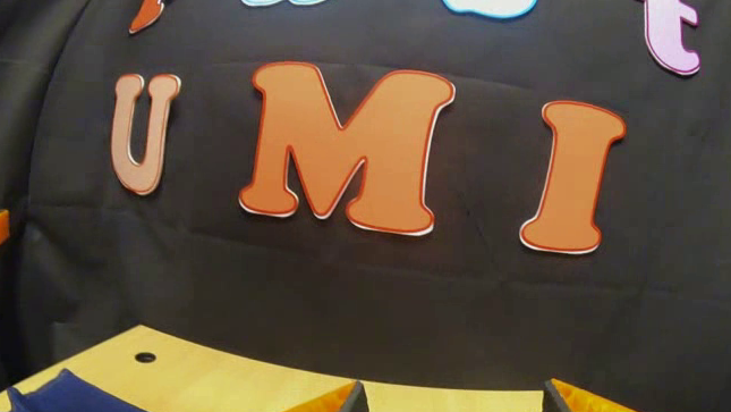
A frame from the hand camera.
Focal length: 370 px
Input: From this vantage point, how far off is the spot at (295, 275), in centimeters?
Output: I'd say 73.7 cm.
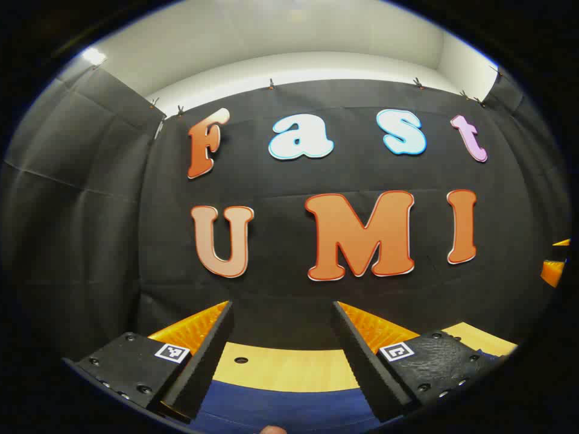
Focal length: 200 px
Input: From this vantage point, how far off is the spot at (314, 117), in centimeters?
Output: I'd say 70.2 cm.
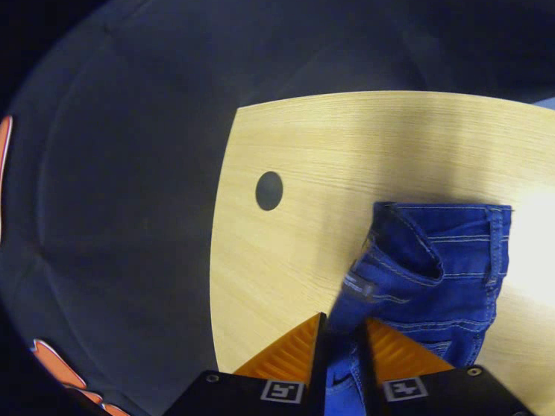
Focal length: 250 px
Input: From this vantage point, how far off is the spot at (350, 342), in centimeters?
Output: I'd say 11.4 cm.
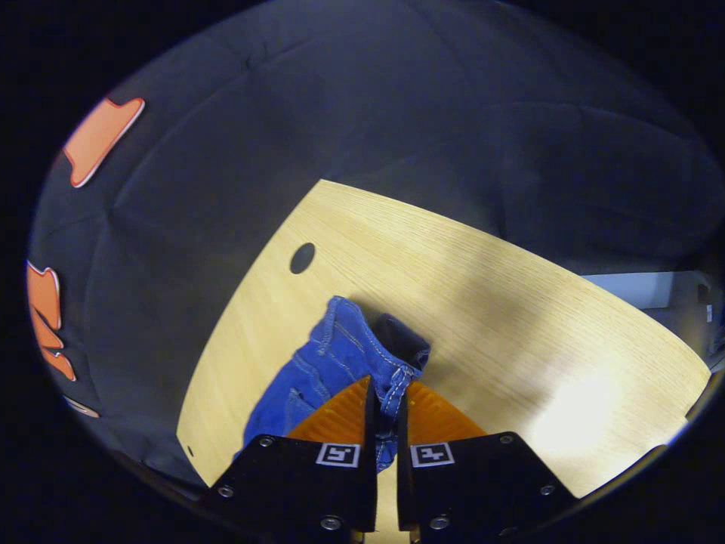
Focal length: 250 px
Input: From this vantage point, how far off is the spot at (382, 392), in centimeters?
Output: I'd say 12.3 cm.
